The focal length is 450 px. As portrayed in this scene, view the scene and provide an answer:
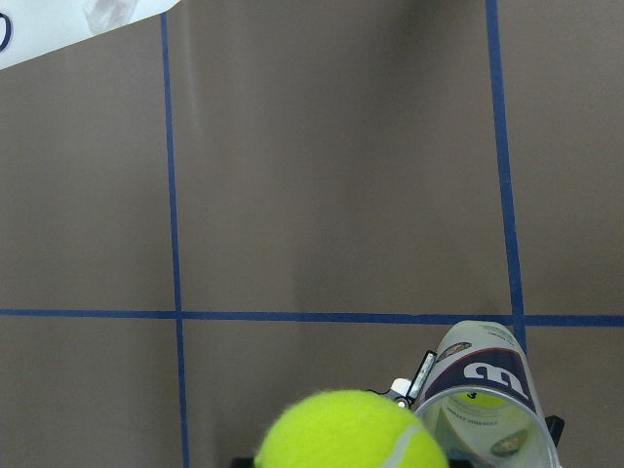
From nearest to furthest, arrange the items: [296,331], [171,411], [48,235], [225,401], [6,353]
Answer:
1. [296,331]
2. [225,401]
3. [171,411]
4. [48,235]
5. [6,353]

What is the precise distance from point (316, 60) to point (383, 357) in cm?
33.1

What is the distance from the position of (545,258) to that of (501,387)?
0.199 meters

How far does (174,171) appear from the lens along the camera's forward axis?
0.589m

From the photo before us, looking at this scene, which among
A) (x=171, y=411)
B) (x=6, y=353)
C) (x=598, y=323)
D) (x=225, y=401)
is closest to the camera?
(x=598, y=323)

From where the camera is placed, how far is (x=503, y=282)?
16.61 inches

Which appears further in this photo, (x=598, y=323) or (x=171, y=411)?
(x=171, y=411)

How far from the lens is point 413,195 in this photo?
457 mm

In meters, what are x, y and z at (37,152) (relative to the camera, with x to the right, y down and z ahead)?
(-0.430, -0.125, 0.703)

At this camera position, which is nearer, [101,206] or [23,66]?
[101,206]

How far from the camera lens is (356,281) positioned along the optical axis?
1.586 feet

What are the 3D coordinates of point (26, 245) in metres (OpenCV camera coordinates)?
(-0.455, 0.020, 0.715)

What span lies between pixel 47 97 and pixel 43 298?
0.313 meters

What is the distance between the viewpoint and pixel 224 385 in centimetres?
55.6

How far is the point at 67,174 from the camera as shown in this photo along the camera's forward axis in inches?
26.51

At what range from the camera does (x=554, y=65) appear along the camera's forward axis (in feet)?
1.322

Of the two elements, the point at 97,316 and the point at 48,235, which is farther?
the point at 48,235

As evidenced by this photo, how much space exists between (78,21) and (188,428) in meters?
0.649

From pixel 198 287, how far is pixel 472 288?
33.0 centimetres

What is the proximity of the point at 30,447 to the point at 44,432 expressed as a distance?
0.046 m

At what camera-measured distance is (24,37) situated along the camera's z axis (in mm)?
780

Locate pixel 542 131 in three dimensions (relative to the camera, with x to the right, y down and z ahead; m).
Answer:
(0.209, -0.092, 0.407)

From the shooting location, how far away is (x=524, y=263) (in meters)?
0.415
